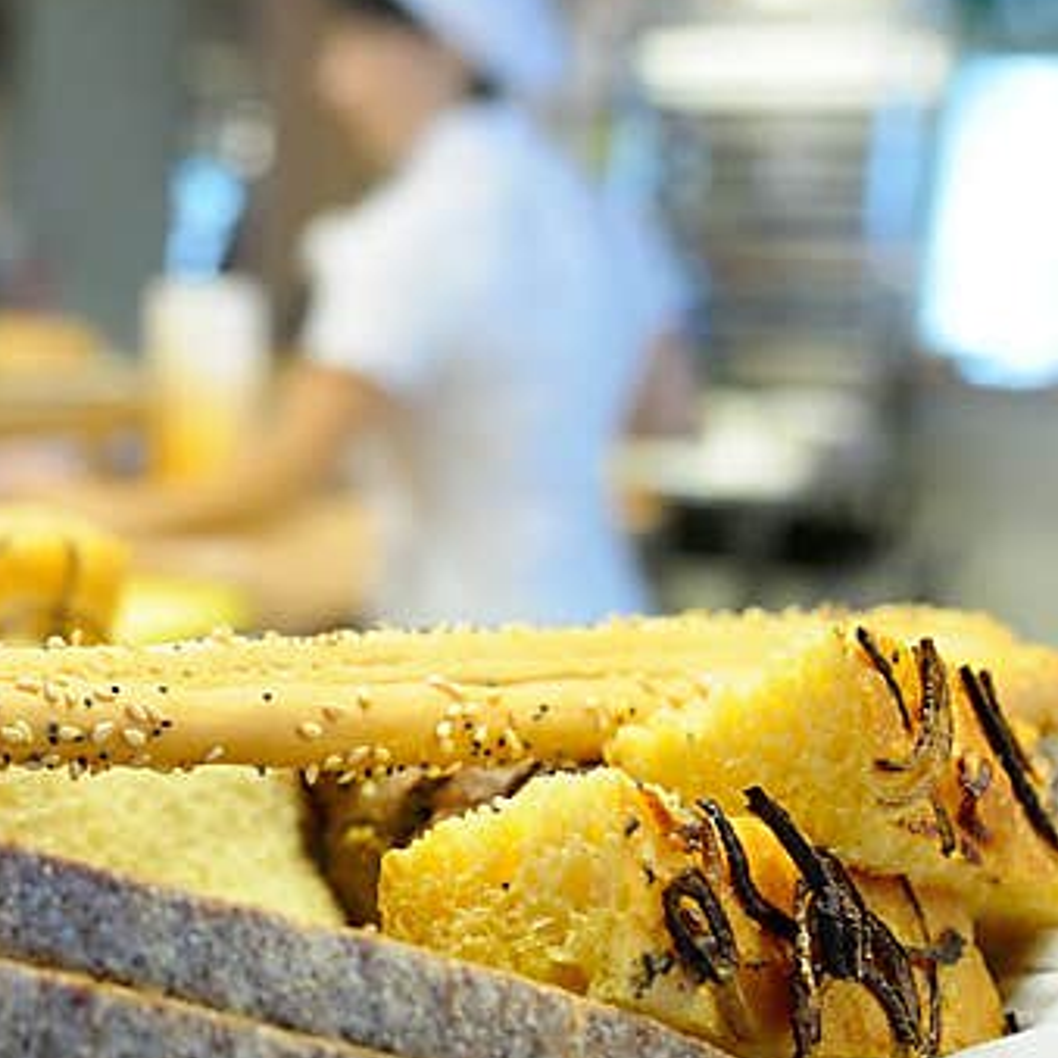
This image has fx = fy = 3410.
[request] I'd like the distance from the camera to the breadstick with sesame seeds @ (76, 703). Report lengths in centimeters.
[reply] 46.2
